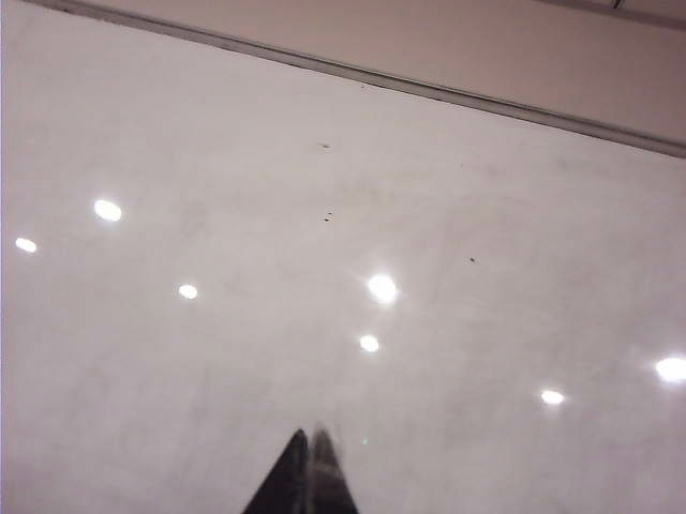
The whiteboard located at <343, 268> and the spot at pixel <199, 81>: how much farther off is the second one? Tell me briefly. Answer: Roughly 7.4 centimetres farther from the camera.
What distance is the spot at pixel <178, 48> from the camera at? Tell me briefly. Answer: Around 50.3 centimetres.
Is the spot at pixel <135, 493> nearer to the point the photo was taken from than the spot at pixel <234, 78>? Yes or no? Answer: yes
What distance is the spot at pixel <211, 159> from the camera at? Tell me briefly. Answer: Roughly 45.3 centimetres from the viewpoint.
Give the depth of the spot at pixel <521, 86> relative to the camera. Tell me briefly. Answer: That's 47.9 centimetres.
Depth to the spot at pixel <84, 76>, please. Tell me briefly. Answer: The camera is 48.9 centimetres from the spot at pixel <84, 76>.
